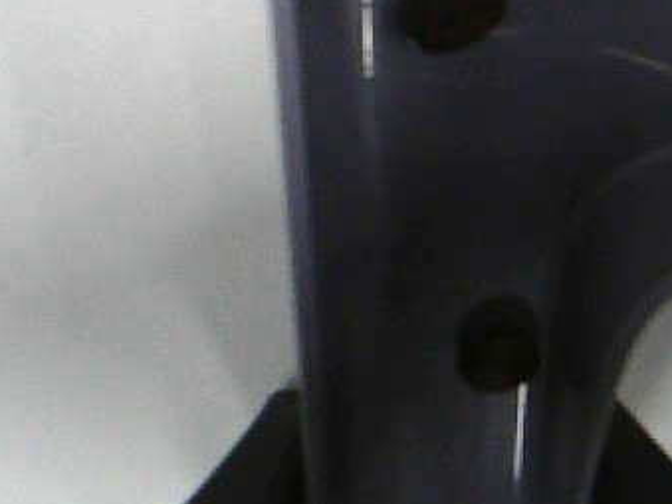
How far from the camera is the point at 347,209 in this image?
0.114 meters

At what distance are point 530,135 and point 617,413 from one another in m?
0.033

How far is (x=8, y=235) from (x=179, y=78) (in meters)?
0.026

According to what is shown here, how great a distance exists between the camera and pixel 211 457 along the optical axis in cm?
12.2

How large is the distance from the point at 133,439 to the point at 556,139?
61 mm

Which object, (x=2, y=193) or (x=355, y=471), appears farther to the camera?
(x=355, y=471)

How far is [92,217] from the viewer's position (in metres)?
0.107

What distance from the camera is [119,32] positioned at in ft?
0.318

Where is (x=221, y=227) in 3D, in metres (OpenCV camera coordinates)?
(-0.012, -0.003, 0.107)

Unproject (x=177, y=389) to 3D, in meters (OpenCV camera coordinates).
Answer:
(-0.018, 0.016, 0.117)

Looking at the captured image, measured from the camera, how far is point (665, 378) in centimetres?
11.4

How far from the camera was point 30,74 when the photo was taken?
10.0 cm

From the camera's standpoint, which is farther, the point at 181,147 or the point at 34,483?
the point at 34,483

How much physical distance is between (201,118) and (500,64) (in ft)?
0.108

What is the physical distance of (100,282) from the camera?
0.110 m

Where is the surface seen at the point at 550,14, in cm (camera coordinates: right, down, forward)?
(2.3, -2.6, 10.3)

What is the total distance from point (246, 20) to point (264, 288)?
30 mm

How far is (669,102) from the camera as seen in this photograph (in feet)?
0.352

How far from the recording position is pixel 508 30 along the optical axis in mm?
104
